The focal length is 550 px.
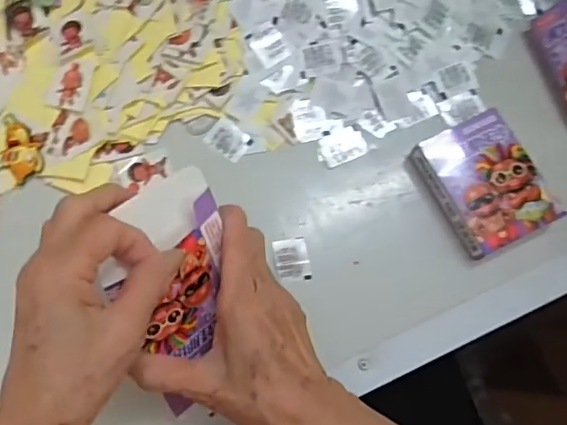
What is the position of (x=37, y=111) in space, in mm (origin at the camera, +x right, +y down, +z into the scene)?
(-183, -76, 400)

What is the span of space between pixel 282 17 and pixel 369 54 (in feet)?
0.235

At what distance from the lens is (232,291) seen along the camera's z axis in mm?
309

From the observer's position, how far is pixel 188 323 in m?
0.330

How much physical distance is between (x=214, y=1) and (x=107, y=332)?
283 millimetres

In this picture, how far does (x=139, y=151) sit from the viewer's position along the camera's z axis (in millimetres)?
416

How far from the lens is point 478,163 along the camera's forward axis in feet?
1.318

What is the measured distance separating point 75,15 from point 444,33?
285 mm

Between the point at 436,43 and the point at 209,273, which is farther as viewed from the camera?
the point at 436,43

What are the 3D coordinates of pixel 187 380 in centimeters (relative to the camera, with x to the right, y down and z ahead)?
(-5.5, 9.5, 30.7)

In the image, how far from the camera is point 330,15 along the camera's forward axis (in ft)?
1.406

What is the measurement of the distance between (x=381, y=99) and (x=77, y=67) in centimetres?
23.1

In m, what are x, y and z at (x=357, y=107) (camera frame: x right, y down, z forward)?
(0.055, -0.080, 0.431)

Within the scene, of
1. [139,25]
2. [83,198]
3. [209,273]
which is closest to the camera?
[83,198]

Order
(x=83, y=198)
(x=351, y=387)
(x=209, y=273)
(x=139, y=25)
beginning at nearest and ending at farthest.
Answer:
(x=83, y=198) → (x=209, y=273) → (x=351, y=387) → (x=139, y=25)

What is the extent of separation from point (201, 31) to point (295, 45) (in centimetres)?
7.2

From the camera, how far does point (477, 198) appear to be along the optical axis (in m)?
0.397

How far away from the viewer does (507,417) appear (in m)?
1.023

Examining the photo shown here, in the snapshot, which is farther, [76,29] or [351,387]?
[76,29]

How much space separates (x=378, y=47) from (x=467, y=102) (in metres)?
0.081

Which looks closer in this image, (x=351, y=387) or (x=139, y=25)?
(x=351, y=387)

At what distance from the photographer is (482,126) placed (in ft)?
1.349

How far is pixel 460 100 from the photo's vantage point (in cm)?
44.0
